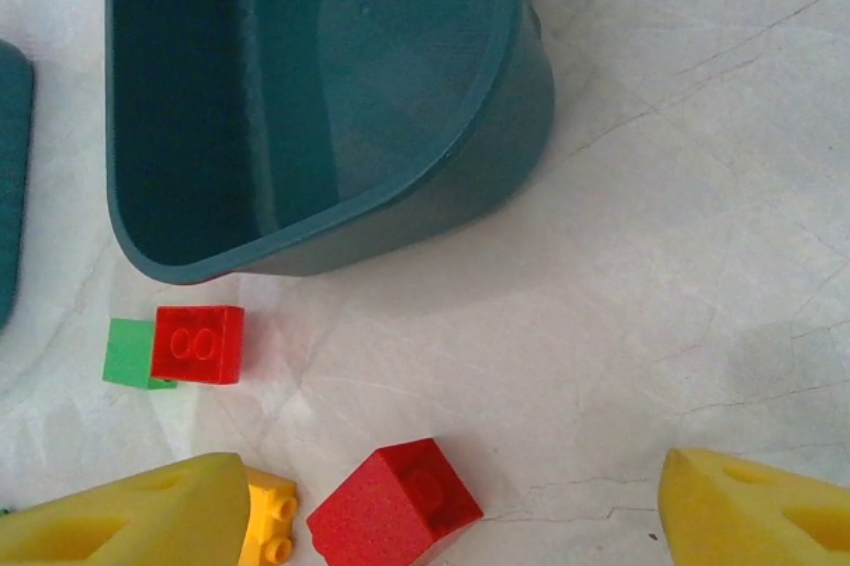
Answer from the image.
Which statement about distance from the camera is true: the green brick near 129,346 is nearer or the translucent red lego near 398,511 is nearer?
the translucent red lego is nearer
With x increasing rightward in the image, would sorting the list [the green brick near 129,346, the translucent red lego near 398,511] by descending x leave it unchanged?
no
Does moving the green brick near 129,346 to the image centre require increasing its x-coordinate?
yes
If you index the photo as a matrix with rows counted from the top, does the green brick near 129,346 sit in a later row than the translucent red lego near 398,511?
no
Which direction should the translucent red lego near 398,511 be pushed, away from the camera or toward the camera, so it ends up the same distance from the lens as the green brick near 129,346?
away from the camera
